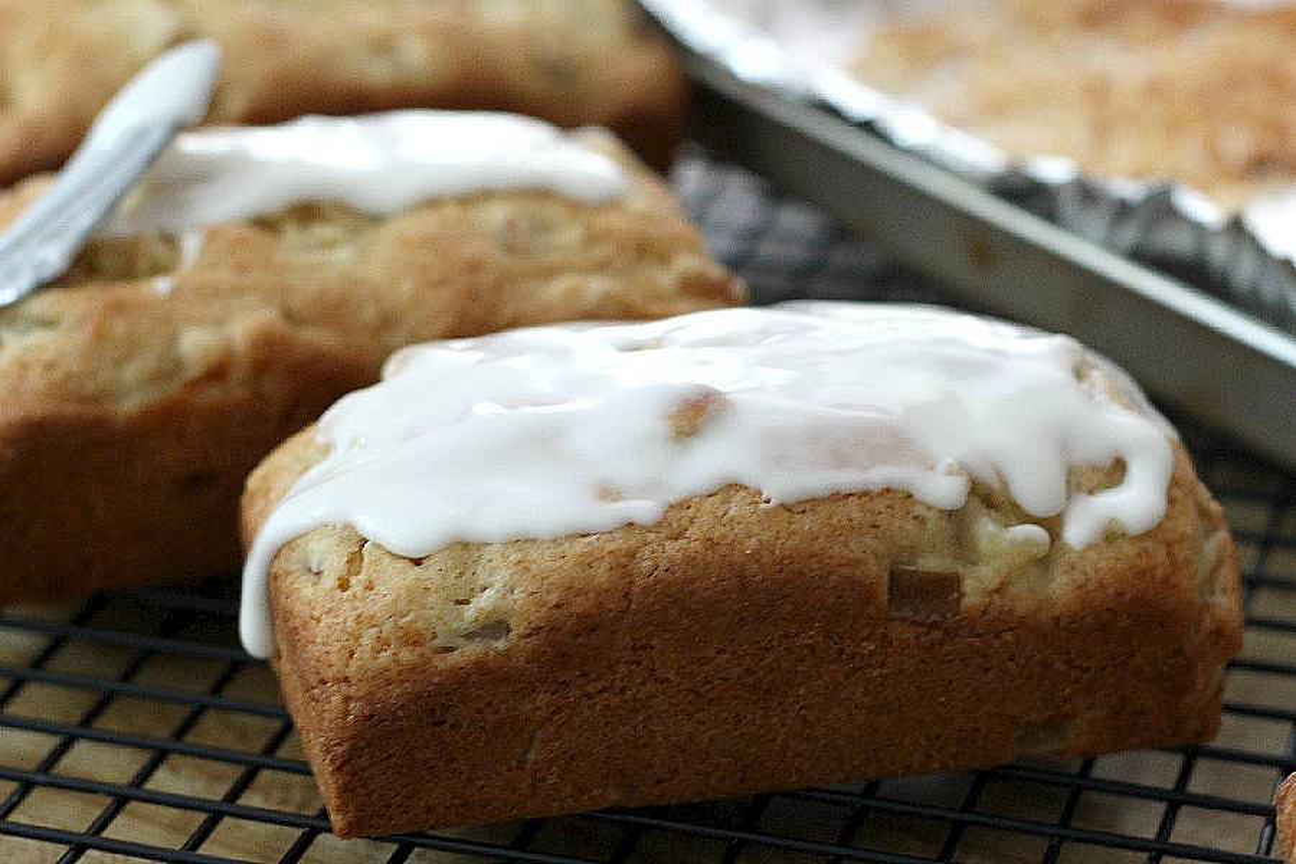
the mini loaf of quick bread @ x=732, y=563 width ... 0.07 meters
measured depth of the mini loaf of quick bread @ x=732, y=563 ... 0.35 meters
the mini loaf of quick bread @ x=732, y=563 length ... 0.14 meters
